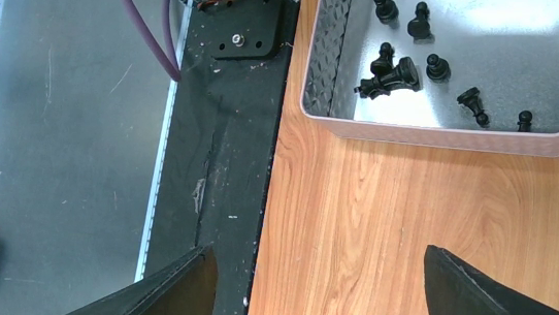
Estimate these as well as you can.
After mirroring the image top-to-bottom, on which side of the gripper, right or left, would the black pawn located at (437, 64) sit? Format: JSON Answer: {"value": "right"}
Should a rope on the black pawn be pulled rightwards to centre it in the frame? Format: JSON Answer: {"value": "no"}
